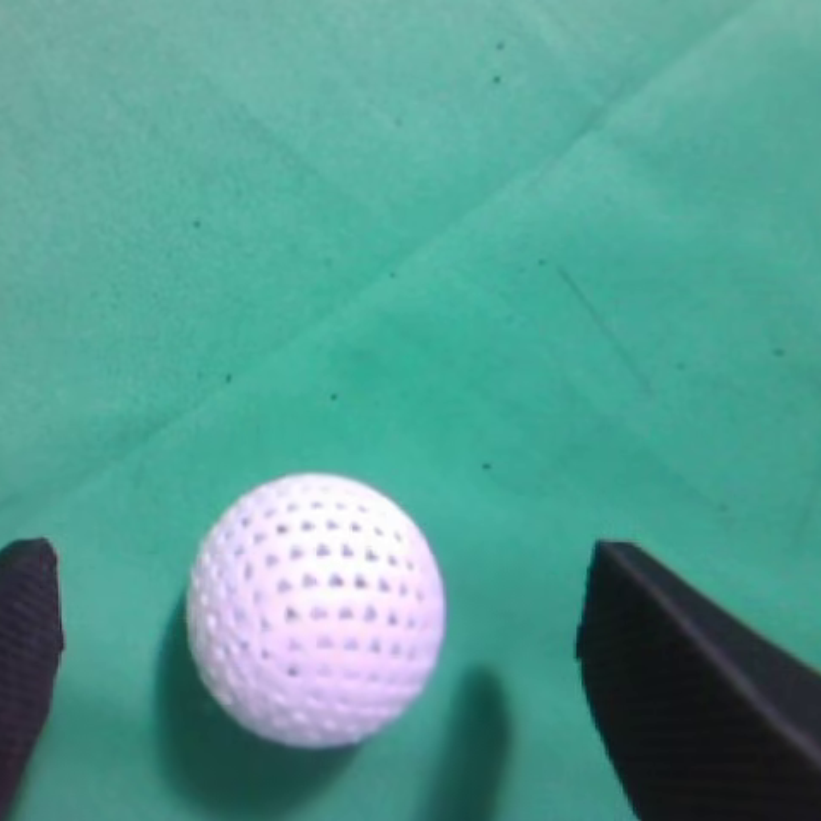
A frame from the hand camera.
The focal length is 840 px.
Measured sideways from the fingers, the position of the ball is 2 millimeters to the left.
